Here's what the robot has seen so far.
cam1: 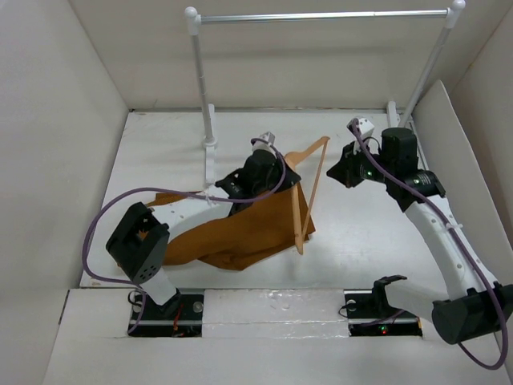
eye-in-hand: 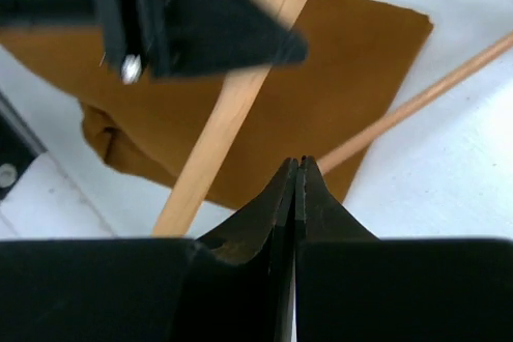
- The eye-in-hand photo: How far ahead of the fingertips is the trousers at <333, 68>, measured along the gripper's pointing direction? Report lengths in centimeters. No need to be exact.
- 21 cm
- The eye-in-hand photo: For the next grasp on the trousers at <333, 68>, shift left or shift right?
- right
